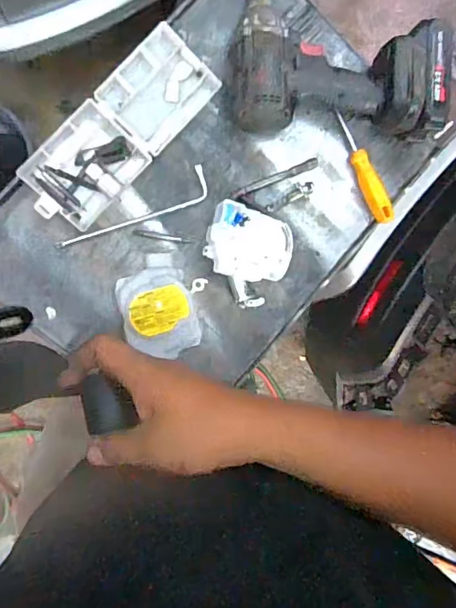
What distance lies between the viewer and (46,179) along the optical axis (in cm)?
50.4

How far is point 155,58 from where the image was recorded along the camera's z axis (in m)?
0.519

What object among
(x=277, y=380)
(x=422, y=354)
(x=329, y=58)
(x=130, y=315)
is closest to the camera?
(x=130, y=315)

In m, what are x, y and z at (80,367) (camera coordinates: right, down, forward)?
(-0.112, 0.049, 0.375)

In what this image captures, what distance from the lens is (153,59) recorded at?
51.9cm

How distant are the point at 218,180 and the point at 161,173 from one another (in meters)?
0.063

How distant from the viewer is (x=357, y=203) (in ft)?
1.879

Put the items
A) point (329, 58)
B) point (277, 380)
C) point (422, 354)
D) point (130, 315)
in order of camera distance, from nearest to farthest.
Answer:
point (130, 315) → point (329, 58) → point (422, 354) → point (277, 380)

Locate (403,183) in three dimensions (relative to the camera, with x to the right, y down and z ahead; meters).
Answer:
(0.213, -0.145, 0.578)

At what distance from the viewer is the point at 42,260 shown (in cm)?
52.3

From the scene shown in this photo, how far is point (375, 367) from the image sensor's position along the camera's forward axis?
110.3 centimetres

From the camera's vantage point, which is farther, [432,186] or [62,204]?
[432,186]

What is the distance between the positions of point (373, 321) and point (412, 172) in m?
0.563

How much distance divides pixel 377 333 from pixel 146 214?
28.31 inches

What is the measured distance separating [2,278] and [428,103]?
48.5 cm

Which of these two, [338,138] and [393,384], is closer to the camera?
[338,138]

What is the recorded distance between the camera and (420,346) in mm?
1010

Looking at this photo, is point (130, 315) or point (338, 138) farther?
point (338, 138)

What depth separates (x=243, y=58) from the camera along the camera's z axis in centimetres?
49.6

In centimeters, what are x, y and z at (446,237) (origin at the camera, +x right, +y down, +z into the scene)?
(45.3, -13.7, 98.3)

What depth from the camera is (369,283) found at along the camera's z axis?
1118 millimetres

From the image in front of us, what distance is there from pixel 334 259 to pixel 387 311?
54.4cm

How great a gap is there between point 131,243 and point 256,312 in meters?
0.158
